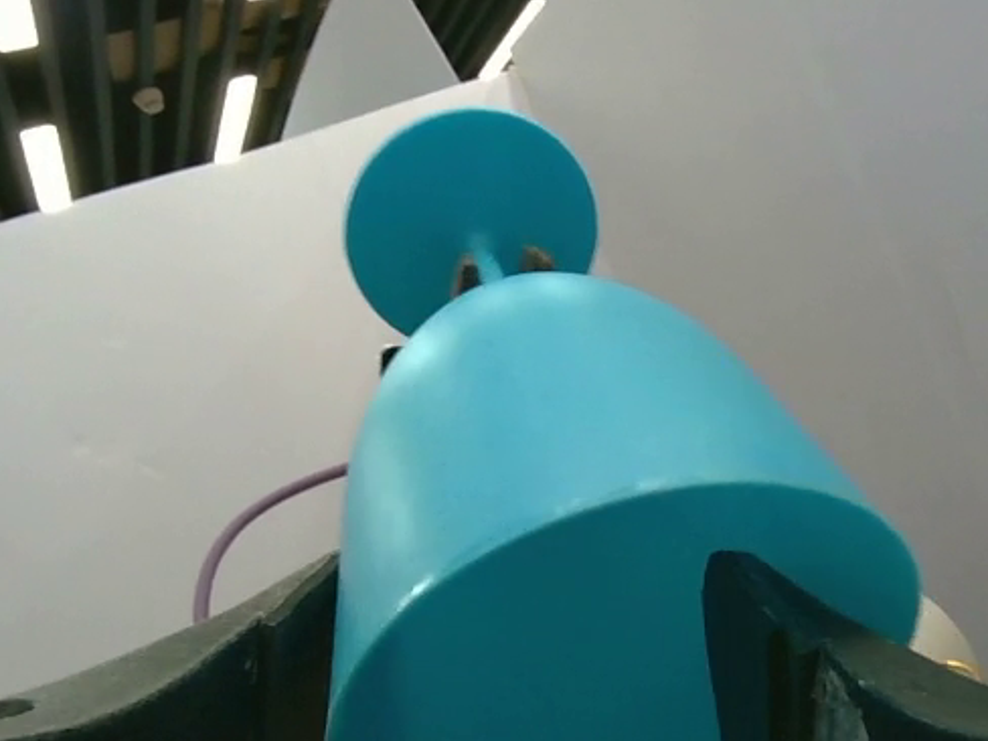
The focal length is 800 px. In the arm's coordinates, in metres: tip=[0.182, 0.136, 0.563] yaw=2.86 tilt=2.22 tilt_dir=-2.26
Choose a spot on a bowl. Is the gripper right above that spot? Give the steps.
Bowl: pixel (555, 588)
Going straight down, the gripper lands at: (533, 562)
Error right in the picture: about 0.007 m
Error up in the picture: about -0.038 m
Picture right, in the arm's axes = (cos(yaw), sin(yaw)) = (cos(2.86), sin(2.86)) = (-0.961, 0.278)
Picture up, in the arm's axes = (-sin(yaw), cos(yaw)) = (-0.278, -0.961)
Move = error right * picture right + error up * picture up = 0.007 * (-0.961, 0.278) + (-0.038) * (-0.278, -0.961) = (0.004, 0.038) m
Goal = tip + move = (0.182, 0.136) + (0.004, 0.038) = (0.186, 0.174) m
Length of the move = sqrt(0.004^2 + 0.038^2) = 0.038 m
Lined up (within 0.02 m)? 0.038 >= 0.02, so no
